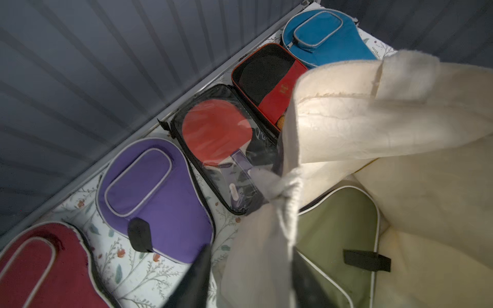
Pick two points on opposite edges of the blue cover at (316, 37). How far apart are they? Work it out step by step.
Actual size ≈ 19.4 cm
Edges: (283, 43), (357, 32)
Apparent size = √((357 − 283)² + (43 − 32)²) = 75 px
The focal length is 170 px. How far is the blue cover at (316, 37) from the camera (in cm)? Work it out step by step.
Depth = focal length × actual size ÷ apparent size = 170 × 19.4 ÷ 75 = 44.0 cm
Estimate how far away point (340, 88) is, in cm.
14.1
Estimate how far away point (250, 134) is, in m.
0.395
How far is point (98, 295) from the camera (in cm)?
29.2
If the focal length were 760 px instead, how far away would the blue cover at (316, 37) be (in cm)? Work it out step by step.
Depth = focal length × actual size ÷ apparent size = 760 × 19.4 ÷ 75 = 196.6 cm
